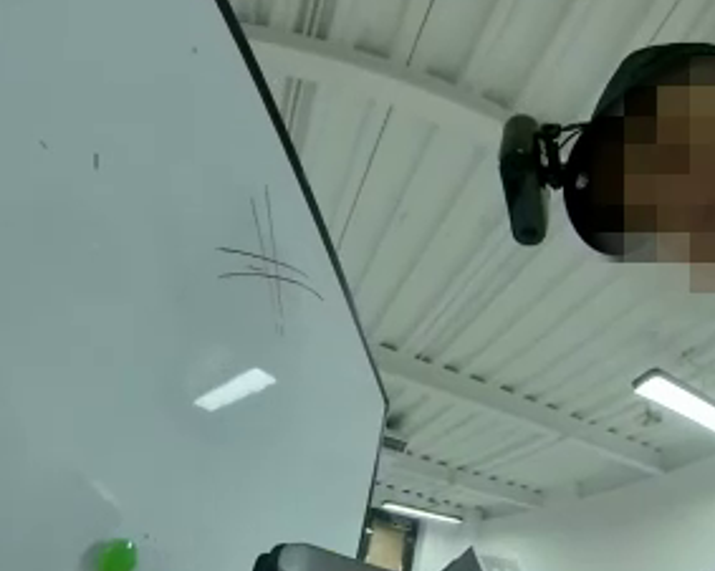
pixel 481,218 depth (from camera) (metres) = 1.87
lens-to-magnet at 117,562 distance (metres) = 0.17
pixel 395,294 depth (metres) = 2.34
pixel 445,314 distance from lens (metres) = 2.39
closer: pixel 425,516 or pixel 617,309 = pixel 617,309
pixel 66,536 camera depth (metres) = 0.15
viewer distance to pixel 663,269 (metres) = 1.80
